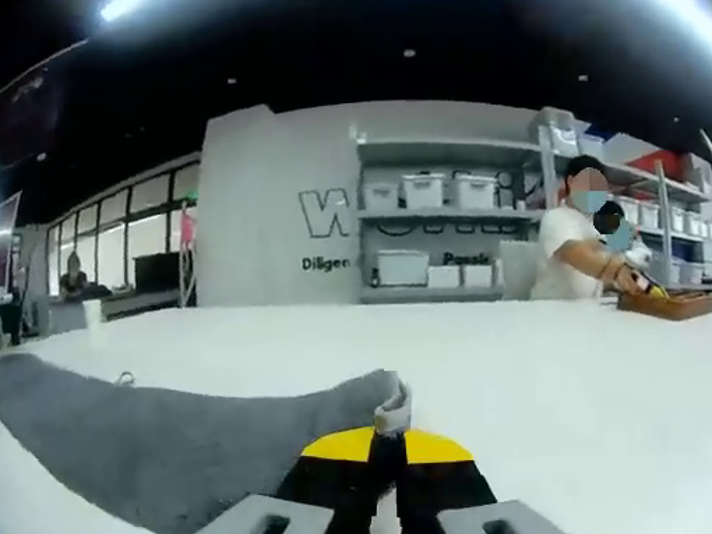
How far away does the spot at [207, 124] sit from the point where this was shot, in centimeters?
280.2 cm.
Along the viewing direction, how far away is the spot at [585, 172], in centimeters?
100.3 cm.
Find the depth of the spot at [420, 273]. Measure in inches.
88.8 in.
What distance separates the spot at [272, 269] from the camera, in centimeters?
277.1 cm.
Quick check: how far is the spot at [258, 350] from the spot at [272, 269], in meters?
2.396 m.
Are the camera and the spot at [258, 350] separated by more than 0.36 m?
Yes.
